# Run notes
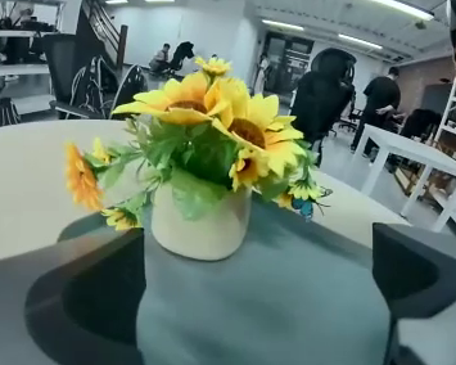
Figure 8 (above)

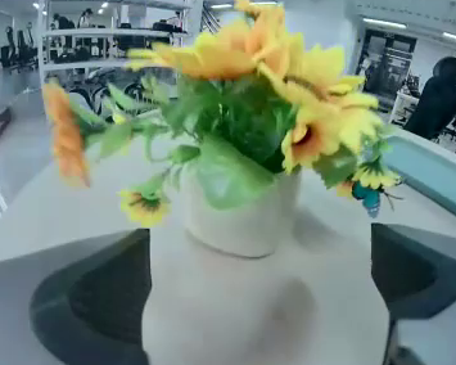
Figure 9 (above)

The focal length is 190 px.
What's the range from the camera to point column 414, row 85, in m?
Approx. 2.29 m

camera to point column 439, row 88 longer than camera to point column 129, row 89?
No

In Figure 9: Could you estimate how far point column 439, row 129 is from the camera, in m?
Approx. 0.72 m

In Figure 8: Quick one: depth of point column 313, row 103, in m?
Approx. 0.82 m

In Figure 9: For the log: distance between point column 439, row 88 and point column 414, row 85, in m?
Approx. 3.18 m

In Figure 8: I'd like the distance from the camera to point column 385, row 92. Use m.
Approx. 2.22 m

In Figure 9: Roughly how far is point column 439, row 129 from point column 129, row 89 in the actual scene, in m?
Approx. 2.89 m

